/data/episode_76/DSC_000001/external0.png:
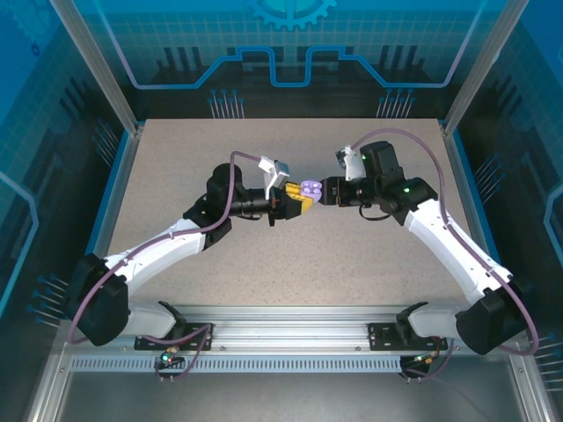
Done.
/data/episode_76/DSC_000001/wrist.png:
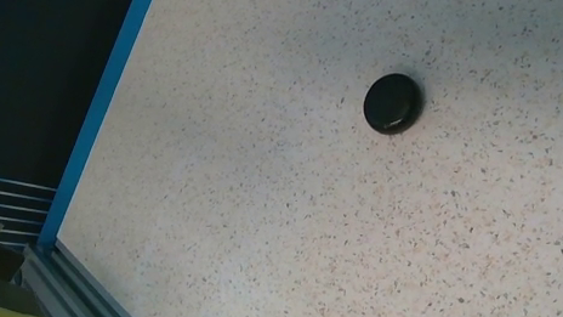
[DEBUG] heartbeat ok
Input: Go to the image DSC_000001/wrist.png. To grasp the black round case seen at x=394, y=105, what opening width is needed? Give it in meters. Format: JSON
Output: {"result_m": 0.048}
